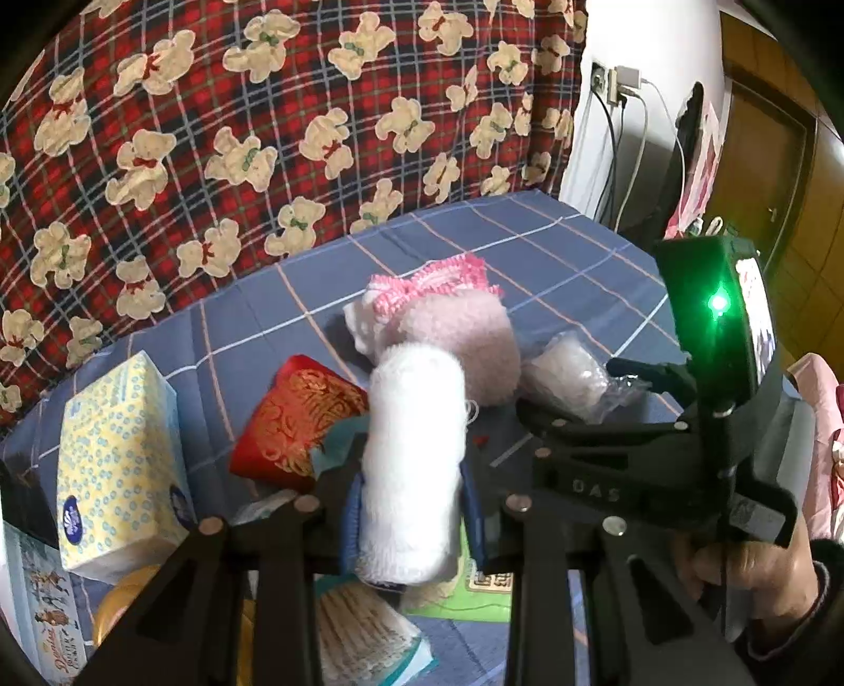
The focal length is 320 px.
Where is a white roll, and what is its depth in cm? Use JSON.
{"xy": [414, 451], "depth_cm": 9.2}
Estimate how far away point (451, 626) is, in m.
0.114
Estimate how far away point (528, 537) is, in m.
0.064
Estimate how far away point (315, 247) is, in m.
0.338
